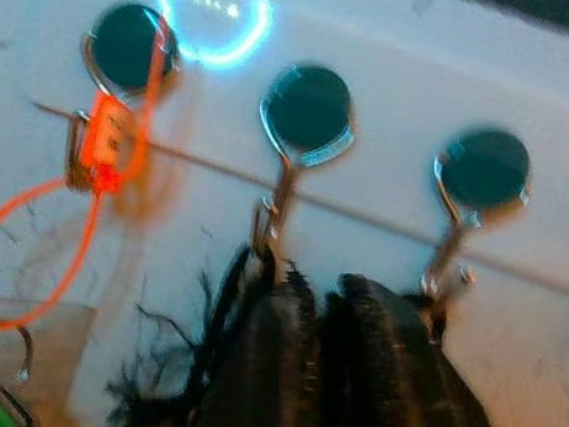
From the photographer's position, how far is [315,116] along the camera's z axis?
112 mm

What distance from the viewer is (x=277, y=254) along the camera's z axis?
0.376 feet

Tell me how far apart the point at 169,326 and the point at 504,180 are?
3.27 inches

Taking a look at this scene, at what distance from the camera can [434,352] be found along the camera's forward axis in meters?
0.078

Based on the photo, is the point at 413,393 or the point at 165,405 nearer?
the point at 413,393

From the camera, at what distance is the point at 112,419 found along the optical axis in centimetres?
11.3

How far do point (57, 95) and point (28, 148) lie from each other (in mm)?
14

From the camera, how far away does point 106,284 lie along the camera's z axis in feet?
0.377

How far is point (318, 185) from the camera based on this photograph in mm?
113

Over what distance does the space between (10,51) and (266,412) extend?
0.099m

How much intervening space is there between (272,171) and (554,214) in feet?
0.210

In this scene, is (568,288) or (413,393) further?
(568,288)

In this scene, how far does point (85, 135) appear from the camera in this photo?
0.328 feet

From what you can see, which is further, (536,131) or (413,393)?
(536,131)

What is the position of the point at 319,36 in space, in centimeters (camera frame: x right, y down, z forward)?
(0.8, -3.9, 11.3)

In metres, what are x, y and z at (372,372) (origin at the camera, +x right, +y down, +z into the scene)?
(0.013, 0.024, 0.075)

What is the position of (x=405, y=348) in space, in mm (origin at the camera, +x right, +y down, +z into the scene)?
(19, 21, 77)

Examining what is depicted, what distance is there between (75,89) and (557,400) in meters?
0.132

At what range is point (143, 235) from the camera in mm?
115

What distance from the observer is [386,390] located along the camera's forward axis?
0.234 ft

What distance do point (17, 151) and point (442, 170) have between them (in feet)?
0.317
